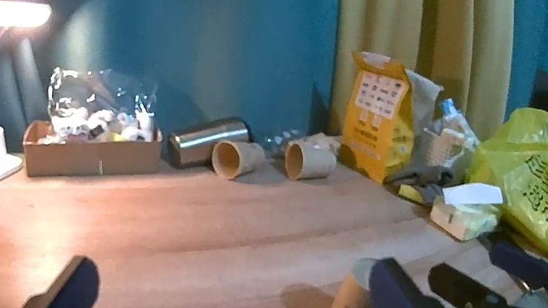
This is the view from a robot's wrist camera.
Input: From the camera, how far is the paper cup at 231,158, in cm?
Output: The paper cup at 231,158 sits about 63.3 cm away.
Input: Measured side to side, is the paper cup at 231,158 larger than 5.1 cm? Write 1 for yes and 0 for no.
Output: 1
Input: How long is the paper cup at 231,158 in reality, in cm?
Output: Best guess, 10.0 cm.
